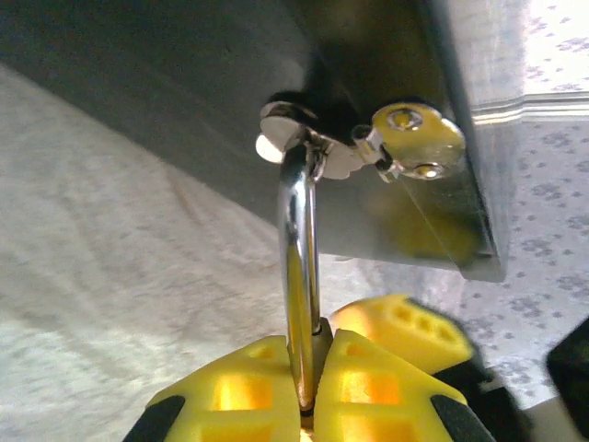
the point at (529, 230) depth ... 0.69 m
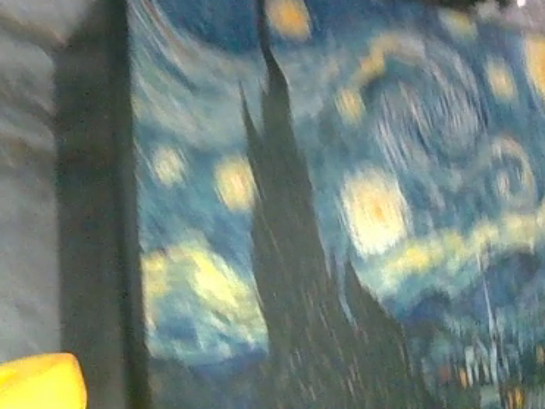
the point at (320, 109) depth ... 0.19 m
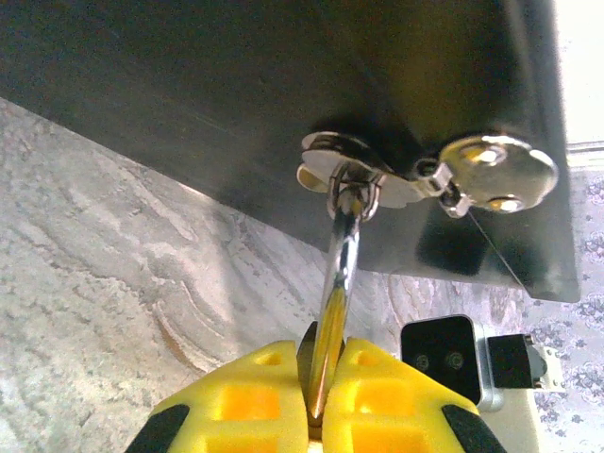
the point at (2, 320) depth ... 0.07 m
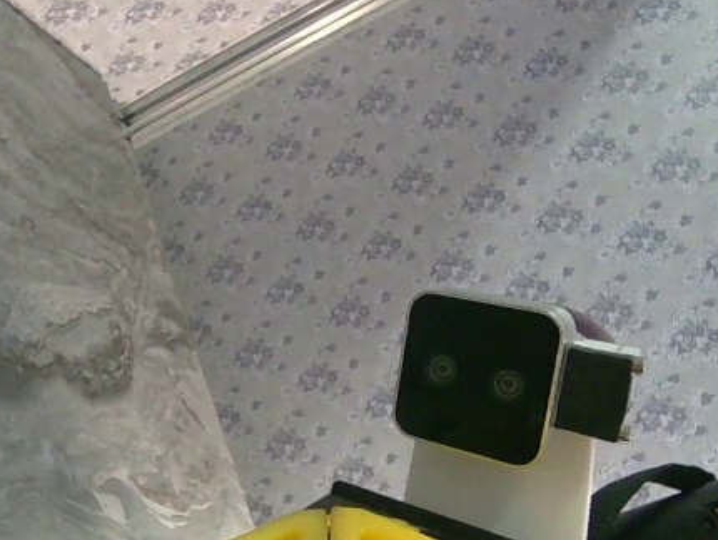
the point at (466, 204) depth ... 0.77 m
